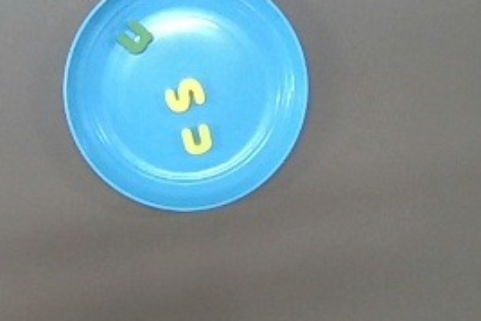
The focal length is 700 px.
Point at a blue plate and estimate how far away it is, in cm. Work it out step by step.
Pixel: (185, 72)
Edge pixels: (65, 89), (307, 89)
Span in pixels = 307 - 65 = 242 px
Actual span: about 19.6 cm
Distance from the camera = focal length * actual span / span in pixels = 700 * 19.6 / 242 = 56.7 cm
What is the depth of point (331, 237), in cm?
60.4
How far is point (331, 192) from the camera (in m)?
0.598
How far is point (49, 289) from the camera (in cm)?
61.0
